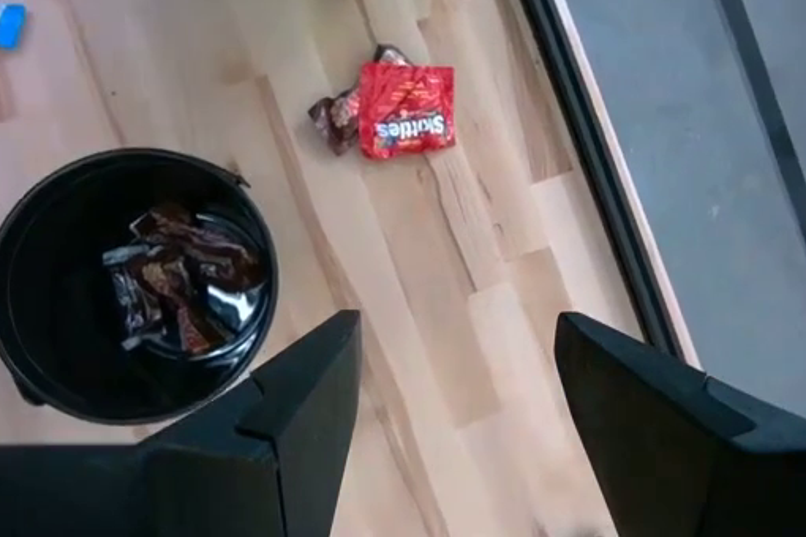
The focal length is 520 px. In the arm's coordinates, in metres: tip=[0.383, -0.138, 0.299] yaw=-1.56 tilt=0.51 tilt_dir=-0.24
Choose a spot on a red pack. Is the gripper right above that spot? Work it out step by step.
Red pack: pixel (405, 116)
Going straight down, the gripper lands at: (387, 328)
Offset right in the image ≈ 0.011 m
Offset up in the image ≈ 0.167 m
Image right, in the arm's axes = (cos(yaw), sin(yaw)) = (cos(-1.56), sin(-1.56)) = (0.011, -1.000)
Image up, in the arm's axes = (-sin(yaw), cos(yaw)) = (1.000, 0.011)
Move = offset right * image right + offset up * image up = 0.011 * (0.011, -1.000) + 0.167 * (1.000, 0.011) = (0.167, -0.009) m
Target = tip + move = (0.383, -0.138) + (0.167, -0.009) = (0.550, -0.147) m
Distance to move = sqrt(0.167^2 + (-0.009)^2) = 0.167 m
Lined up (within 0.02 m)? 0.167 >= 0.02, so no
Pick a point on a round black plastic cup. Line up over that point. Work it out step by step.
Round black plastic cup: pixel (54, 319)
Going straight down, the gripper lands at: (387, 328)
Offset right in the image ≈ -0.206 m
Offset up in the image ≈ 0.005 m
Image right, in the arm's axes = (cos(yaw), sin(yaw)) = (cos(-1.56), sin(-1.56)) = (0.011, -1.000)
Image up, in the arm's axes = (-sin(yaw), cos(yaw)) = (1.000, 0.011)
Move = offset right * image right + offset up * image up = -0.206 * (0.011, -1.000) + 0.005 * (1.000, 0.011) = (0.003, 0.206) m
Target = tip + move = (0.383, -0.138) + (0.003, 0.206) = (0.386, 0.068) m
Distance to move = sqrt(0.003^2 + 0.206^2) = 0.206 m
Lined up before the move (within 0.02 m)? 0.206 >= 0.02, so no
